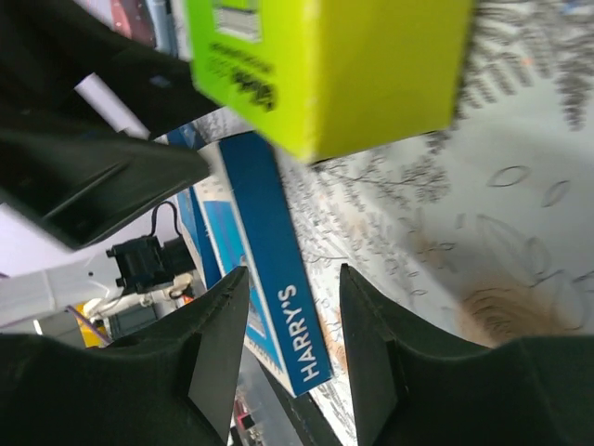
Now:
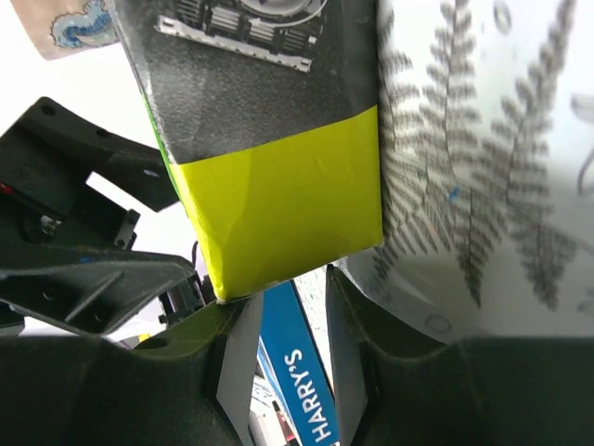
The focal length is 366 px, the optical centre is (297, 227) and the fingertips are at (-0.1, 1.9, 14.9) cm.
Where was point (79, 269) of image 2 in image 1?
[76, 149]
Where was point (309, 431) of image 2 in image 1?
[298, 370]
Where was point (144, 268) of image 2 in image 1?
[156, 160]
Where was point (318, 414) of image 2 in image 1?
[308, 353]
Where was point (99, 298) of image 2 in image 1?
[91, 198]
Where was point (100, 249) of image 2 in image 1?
[105, 128]
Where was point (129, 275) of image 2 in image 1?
[136, 167]
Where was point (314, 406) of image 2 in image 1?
[304, 344]
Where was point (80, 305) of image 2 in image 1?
[66, 201]
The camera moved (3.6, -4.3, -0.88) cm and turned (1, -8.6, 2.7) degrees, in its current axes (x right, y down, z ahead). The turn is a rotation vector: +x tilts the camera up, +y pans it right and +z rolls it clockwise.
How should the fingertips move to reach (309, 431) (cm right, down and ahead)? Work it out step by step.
Same point in image 1: (298, 370)
Lens distortion: small
Corrected for the turn = (298, 370) rotated by (-1, 8.6, -2.7) degrees = (361, 378)
Parallax in y = 378 - 431 = -53 px
Pixels from centre = 378 - 227 = 151 px
Depth = (focal length * move down - pixels from centre * move ahead) / parallax = (366 * (-4.3) - 151 * (-0.88)) / (-53) = (-1573.8 - (-132.88)) / (-53) = -1440.92 / (-53) = 27.2 cm
Right of the camera = (x - centre x) * depth / focal length = (309 - 297) * 27.2 / 366 = 0.9 cm
Down from the camera = (y - centre y) * depth / focal length = (431 - 227) * 27.2 / 366 = 15.2 cm
Offset = (right, down, depth) - fingertips = (0.9, 15.2, 27.2) - (-0.1, 1.9, 14.9) = (1.0, 13.3, 12.3) cm
Between the fingers? no
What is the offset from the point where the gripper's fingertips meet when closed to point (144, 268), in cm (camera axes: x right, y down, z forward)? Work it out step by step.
Same point in image 1: (156, 160)
Lens distortion: small
Corrected for the turn = (156, 160) rotated by (-1, 8.6, -2.7) degrees = (214, 175)
Parallax in y = 175 - 268 = -93 px
Pixels from centre = 175 - 227 = -52 px
Depth = (focal length * move down - pixels from centre * move ahead) / parallax = (366 * (-4.3) - (-52) * (-0.88)) / (-93) = (-1573.8 - 45.76) / (-93) = -1619.56 / (-93) = 17.4 cm
Right of the camera = (x - centre x) * depth / focal length = (144 - 297) * 17.4 / 366 = -7.3 cm
Down from the camera = (y - centre y) * depth / focal length = (268 - 227) * 17.4 / 366 = 1.9 cm
Offset = (right, down, depth) - fingertips = (-7.3, 1.9, 17.4) - (-0.1, 1.9, 14.9) = (-7.2, 0.0, 2.5) cm
Between the fingers? no
